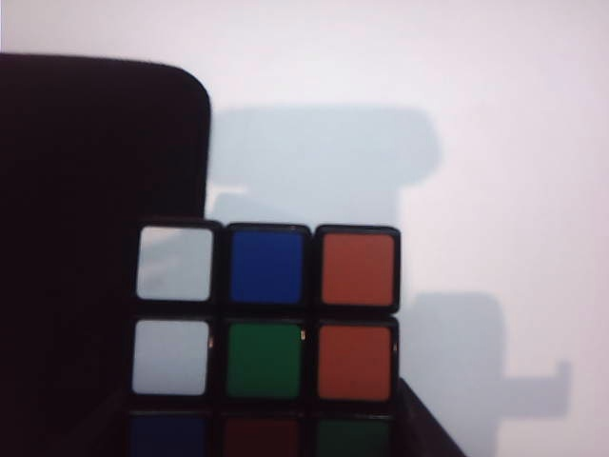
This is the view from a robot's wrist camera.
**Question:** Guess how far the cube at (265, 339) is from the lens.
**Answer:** 95 mm

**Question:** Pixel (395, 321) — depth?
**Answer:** 97 mm

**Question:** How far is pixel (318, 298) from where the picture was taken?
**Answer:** 96 mm

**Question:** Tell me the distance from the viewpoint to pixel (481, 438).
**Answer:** 155 mm

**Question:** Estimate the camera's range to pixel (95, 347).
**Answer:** 148 mm

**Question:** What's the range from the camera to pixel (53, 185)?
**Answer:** 150 mm

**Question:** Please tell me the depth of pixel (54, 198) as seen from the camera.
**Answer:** 149 mm

